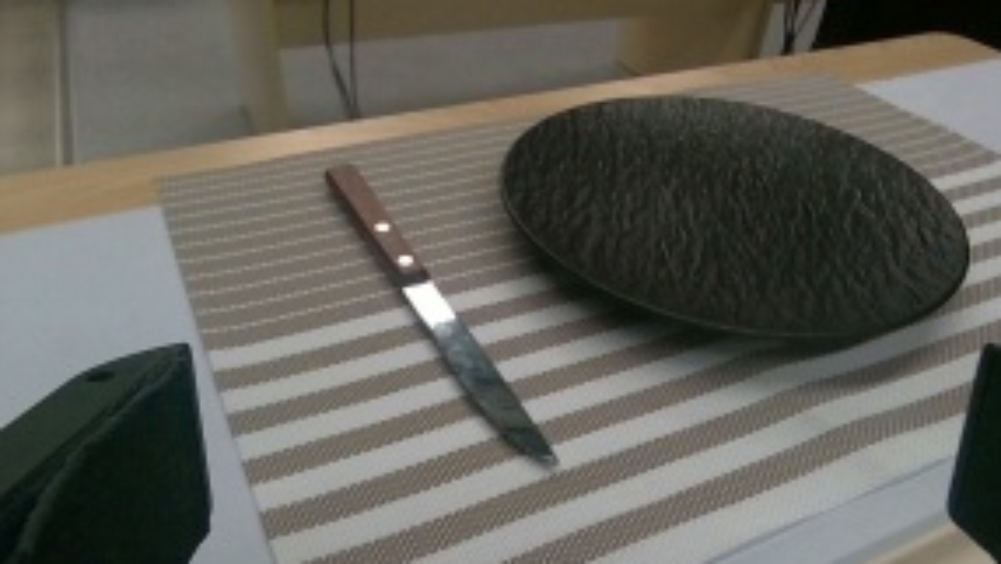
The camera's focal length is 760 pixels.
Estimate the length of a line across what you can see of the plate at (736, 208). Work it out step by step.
Real span ~ 20.2 cm
Opposite edges: (503, 181), (967, 252)
Apparent span = sqrt((967 - 503)**2 + (252 - 181)**2) = 469 px
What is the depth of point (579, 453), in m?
0.256
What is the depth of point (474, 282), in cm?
32.6
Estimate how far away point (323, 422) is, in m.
0.260
